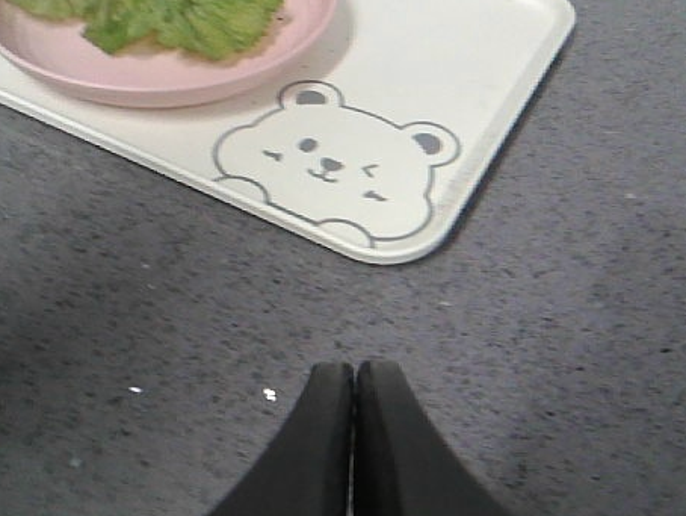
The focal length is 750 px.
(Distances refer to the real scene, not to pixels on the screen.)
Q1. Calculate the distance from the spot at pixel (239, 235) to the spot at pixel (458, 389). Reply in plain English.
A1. The distance is about 12.1 centimeters.

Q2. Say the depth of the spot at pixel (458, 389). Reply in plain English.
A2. The depth is 29.8 centimeters.

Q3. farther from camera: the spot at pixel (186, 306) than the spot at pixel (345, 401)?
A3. Yes.

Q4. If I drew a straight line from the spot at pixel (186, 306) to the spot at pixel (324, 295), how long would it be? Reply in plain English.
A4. Around 5.8 centimeters, point to point.

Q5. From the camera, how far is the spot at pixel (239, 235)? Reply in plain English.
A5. Approximately 34.3 centimeters.

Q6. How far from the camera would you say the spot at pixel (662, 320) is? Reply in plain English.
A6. Roughly 32.7 centimeters from the viewpoint.

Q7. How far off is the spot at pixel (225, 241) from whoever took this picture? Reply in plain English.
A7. Close to 34.0 centimeters.

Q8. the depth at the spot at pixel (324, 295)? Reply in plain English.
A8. That's 32.3 centimeters.

